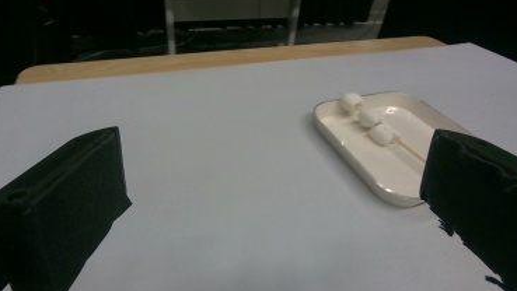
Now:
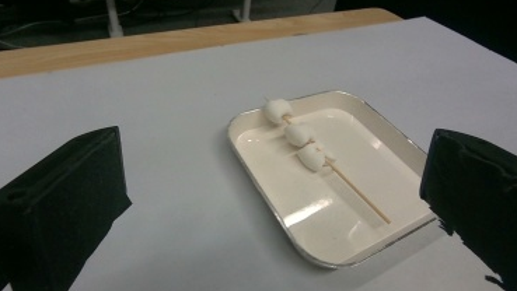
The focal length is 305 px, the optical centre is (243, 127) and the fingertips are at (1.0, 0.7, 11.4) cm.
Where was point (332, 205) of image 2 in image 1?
[400, 168]
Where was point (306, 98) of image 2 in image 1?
[371, 96]
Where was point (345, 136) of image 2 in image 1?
[405, 124]
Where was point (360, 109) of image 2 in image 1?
[417, 106]
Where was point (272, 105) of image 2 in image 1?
[347, 96]
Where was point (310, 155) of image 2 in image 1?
[379, 133]
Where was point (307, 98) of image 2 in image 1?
[372, 96]
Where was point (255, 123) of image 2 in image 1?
[332, 112]
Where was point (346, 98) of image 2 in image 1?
[404, 98]
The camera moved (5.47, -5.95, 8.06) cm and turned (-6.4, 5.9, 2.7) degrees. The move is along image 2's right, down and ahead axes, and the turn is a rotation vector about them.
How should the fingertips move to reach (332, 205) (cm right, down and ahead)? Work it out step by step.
Match in image 1: (400, 168)
Lens distortion: small
Without the rotation = (400, 168) rotated by (6.4, -5.9, -2.7) degrees = (362, 126)
Shift in y = 126 − 205 = -79 px
Pixels from centre = 126 − 127 = -1 px
Depth = (focal length × move down − pixels from centre × move ahead) ÷ shift = (305 × (-5.95) − (-1) × 8.06) ÷ (-79) = (-1814.75 − (-8.06)) ÷ (-79) = -1806.69 ÷ (-79) = 22.9 cm
Right of the camera = (x − centre x) × depth ÷ focal length = (332 − 243) × 22.9 ÷ 305 = 6.7 cm
Down from the camera = (y − centre y) × depth ÷ focal length = (205 − 127) × 22.9 ÷ 305 = 5.9 cm
From the fingertips = (right, down, depth) − fingertips = (6.7, 5.9, 22.9) − (1.0, 0.7, 11.4) = (5.7, 5.2, 11.5) cm
Between the fingers? no
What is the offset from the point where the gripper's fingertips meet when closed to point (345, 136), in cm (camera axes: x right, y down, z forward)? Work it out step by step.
Match in image 1: (405, 124)
Lens distortion: small
Without the rotation = (405, 124) rotated by (6.4, -5.9, -2.7) degrees = (367, 84)
Shift in y = 84 − 136 = -52 px
Pixels from centre = 84 − 127 = -43 px
Depth = (focal length × move down − pixels from centre × move ahead) ÷ shift = (305 × (-5.95) − (-43) × 8.06) ÷ (-52) = (-1814.75 − (-346.58)) ÷ (-52) = -1468.17 ÷ (-52) = 28.2 cm
Right of the camera = (x − centre x) × depth ÷ focal length = (345 − 243) × 28.2 ÷ 305 = 9.4 cm
Down from the camera = (y − centre y) × depth ÷ focal length = (136 − 127) × 28.2 ÷ 305 = 0.8 cm
From the fingertips = (right, down, depth) − fingertips = (9.4, 0.8, 28.2) − (1.0, 0.7, 11.4) = (8.4, 0.1, 16.8) cm
Between the fingers? no
